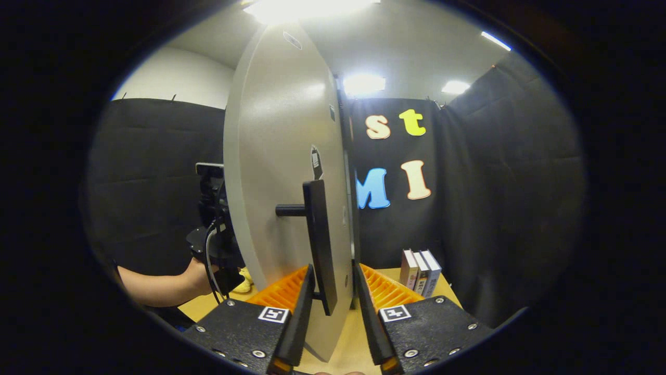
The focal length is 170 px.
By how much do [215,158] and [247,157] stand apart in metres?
0.846

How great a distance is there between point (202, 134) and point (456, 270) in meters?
1.536

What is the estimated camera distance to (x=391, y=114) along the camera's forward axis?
93.4 cm

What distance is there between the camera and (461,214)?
63.8cm

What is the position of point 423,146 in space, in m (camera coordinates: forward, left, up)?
(0.868, -0.536, 0.309)

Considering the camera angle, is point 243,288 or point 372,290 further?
point 243,288

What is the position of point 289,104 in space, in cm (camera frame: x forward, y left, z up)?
(13.8, 4.4, 9.5)

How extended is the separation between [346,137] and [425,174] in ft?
2.298

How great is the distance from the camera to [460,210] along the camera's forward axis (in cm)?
64.7

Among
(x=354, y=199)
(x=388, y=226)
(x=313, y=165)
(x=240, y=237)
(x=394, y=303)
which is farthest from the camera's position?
(x=388, y=226)

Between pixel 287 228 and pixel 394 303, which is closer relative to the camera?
pixel 394 303

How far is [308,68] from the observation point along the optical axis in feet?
0.584

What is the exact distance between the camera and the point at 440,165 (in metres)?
0.805

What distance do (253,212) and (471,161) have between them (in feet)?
2.990

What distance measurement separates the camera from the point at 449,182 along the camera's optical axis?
2.426 feet

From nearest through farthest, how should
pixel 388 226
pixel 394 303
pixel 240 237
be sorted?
pixel 394 303 < pixel 240 237 < pixel 388 226

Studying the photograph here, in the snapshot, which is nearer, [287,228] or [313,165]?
[287,228]

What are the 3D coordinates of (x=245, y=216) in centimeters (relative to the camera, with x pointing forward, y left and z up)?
(9.0, 5.4, -1.7)

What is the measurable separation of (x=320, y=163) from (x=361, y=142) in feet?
2.609

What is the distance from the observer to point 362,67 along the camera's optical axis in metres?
1.695

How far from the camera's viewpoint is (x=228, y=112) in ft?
0.269

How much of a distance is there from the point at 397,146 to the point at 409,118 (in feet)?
0.874

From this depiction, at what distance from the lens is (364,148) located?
925mm
